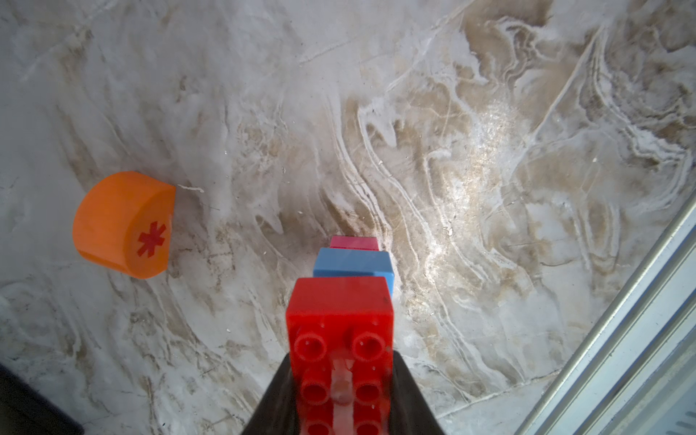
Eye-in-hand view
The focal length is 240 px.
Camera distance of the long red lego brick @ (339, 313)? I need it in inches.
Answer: About 2.7 in.
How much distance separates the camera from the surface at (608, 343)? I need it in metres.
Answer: About 0.185 m.
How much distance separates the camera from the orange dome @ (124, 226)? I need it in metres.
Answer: About 0.142 m.
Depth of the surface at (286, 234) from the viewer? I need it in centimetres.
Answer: About 17.5 cm.
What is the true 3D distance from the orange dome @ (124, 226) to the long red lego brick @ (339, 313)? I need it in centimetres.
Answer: About 14.8 cm.
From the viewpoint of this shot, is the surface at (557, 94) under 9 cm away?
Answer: No.
